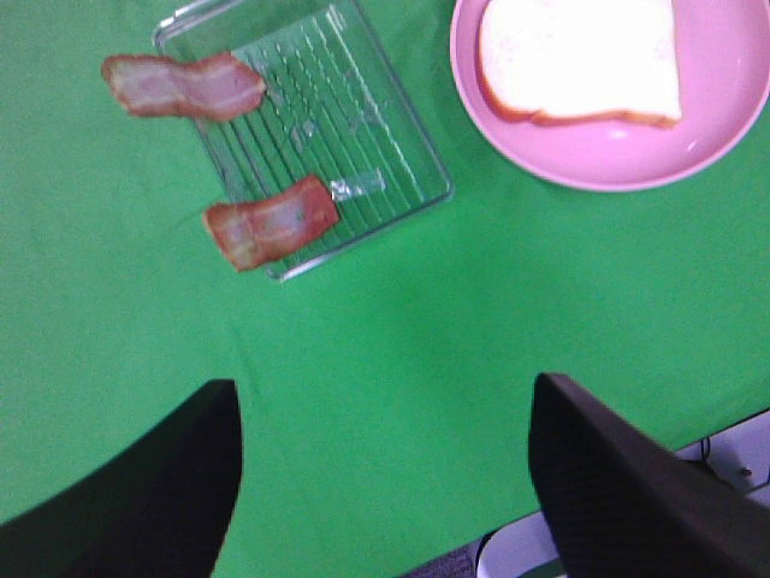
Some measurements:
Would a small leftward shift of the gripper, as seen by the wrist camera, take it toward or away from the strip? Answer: toward
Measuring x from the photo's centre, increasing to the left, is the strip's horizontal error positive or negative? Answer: positive
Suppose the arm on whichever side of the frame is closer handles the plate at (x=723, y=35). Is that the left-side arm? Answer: no
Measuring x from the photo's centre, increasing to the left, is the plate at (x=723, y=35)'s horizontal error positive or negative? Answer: negative
